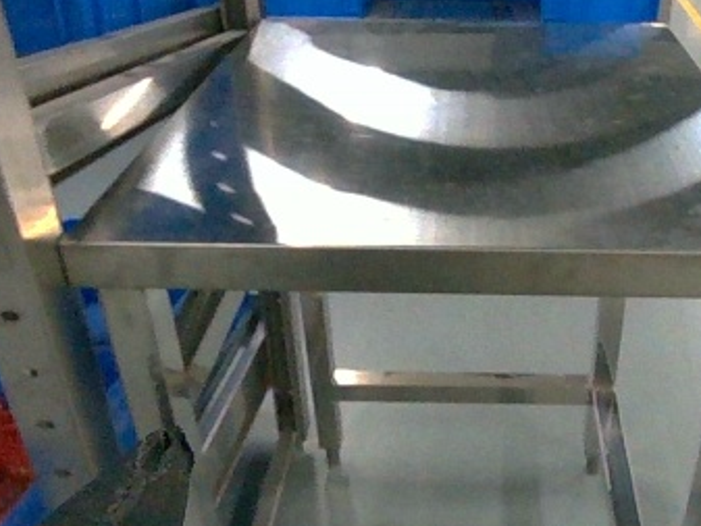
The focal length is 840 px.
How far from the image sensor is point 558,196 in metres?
0.643

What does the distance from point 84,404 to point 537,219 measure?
37.2 centimetres

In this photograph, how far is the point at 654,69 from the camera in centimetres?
90.8

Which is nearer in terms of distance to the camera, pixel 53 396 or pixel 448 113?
pixel 53 396

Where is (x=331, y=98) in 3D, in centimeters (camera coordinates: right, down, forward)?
(-1.7, -16.8, 86.7)

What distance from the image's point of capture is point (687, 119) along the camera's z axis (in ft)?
2.530

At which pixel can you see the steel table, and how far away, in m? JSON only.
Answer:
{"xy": [456, 154], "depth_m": 0.727}

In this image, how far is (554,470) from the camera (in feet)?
4.828

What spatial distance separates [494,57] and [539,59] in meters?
0.053

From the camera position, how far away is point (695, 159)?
68.8 centimetres

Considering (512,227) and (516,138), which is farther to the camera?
(516,138)

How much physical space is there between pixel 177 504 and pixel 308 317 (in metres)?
1.246

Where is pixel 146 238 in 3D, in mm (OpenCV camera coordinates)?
(-141, -18, 612)

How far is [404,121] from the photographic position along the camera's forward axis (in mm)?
800

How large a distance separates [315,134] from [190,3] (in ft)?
1.514

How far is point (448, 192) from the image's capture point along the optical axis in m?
0.658

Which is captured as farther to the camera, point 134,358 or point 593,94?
point 593,94

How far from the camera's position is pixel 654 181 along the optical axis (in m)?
0.655
